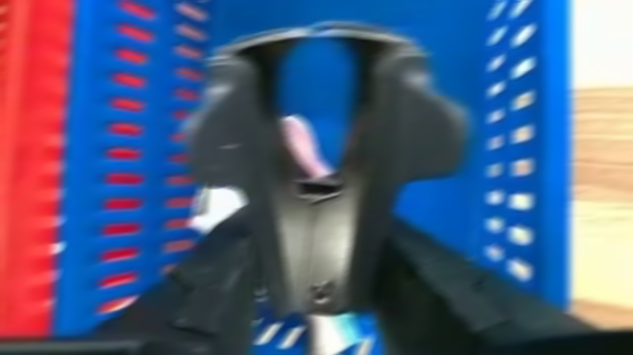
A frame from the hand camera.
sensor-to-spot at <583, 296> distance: 14 centimetres
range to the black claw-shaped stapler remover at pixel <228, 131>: 8 centimetres
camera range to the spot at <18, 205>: 11 centimetres
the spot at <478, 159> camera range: 15 centimetres
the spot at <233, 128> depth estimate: 8 centimetres
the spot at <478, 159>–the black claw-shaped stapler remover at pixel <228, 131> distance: 9 centimetres
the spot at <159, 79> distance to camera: 15 centimetres
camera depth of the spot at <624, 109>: 14 centimetres
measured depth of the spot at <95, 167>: 13 centimetres
